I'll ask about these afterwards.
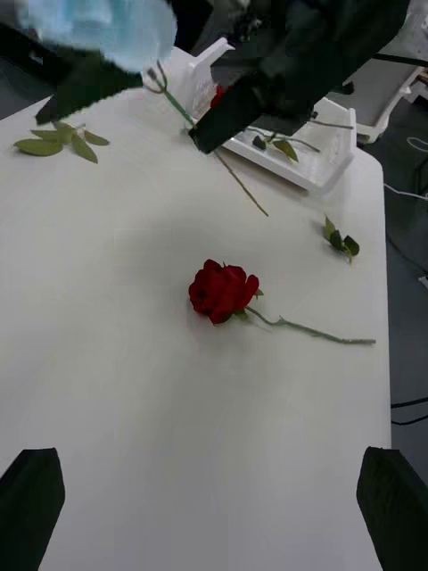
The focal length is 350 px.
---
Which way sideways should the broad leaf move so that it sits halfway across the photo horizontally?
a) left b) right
b)

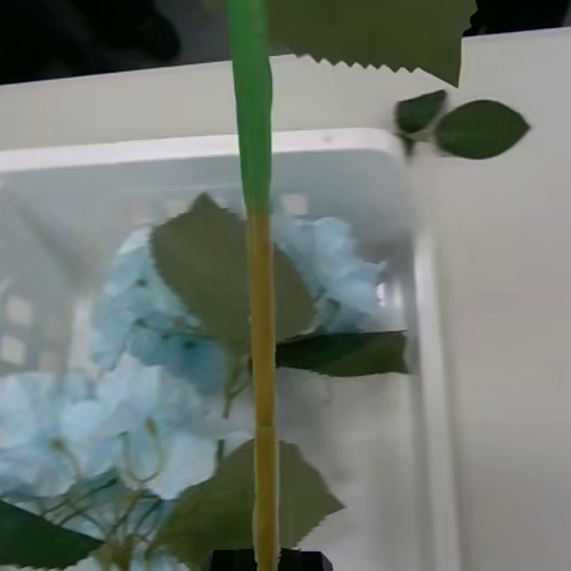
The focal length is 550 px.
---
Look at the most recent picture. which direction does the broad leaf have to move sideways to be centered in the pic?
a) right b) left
b)

